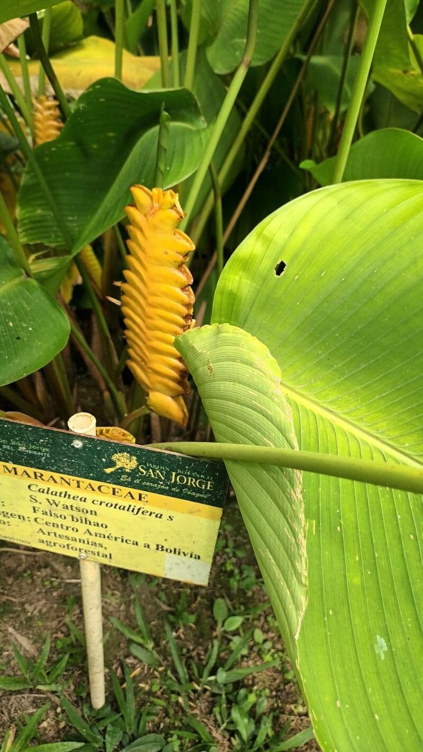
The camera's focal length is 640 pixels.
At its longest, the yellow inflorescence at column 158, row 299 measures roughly 240mm.
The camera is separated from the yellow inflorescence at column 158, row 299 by 669mm.
